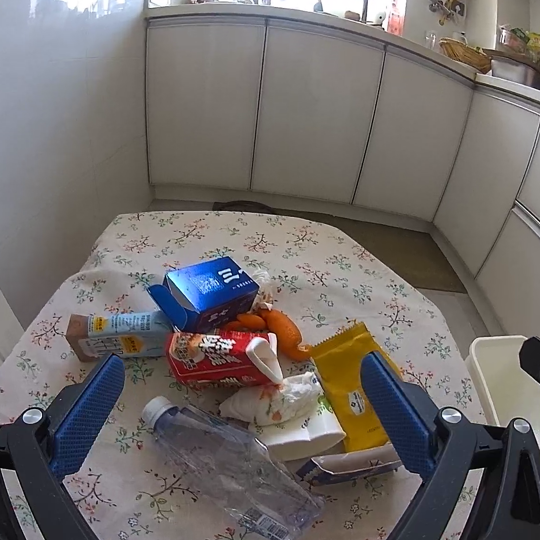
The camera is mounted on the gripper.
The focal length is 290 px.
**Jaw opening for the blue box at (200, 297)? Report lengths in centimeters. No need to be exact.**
7 centimeters

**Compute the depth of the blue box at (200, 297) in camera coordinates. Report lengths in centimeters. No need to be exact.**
28 centimeters

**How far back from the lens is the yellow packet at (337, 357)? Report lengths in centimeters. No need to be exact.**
25 centimeters

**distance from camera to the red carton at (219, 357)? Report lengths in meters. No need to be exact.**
0.22 meters

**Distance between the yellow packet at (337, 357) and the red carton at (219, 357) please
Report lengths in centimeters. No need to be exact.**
11 centimeters

